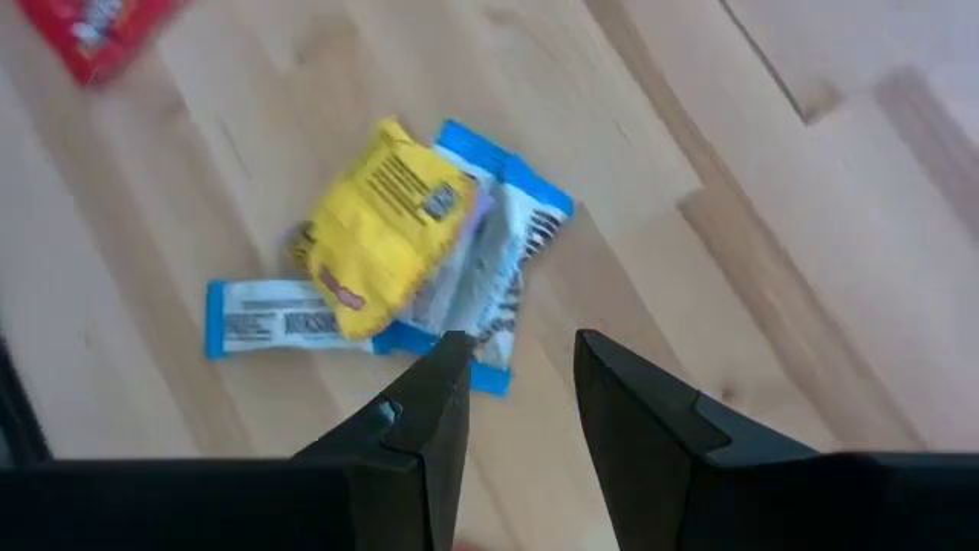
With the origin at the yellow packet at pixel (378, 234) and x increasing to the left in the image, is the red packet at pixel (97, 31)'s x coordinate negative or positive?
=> positive
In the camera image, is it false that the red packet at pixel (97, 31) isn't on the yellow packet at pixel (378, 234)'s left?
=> yes
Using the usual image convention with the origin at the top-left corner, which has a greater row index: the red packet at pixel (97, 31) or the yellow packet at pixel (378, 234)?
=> the yellow packet
